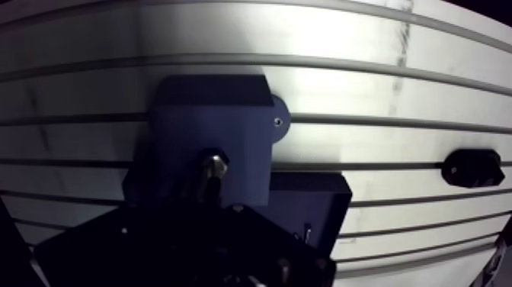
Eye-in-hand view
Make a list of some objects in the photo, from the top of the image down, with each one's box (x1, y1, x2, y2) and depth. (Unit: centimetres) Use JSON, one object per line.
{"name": "black plastic part", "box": [123, 75, 279, 207], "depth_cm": 17.0}
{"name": "black plastic part", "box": [441, 150, 505, 188], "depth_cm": 26.9}
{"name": "black plastic part", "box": [253, 173, 352, 256], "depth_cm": 28.9}

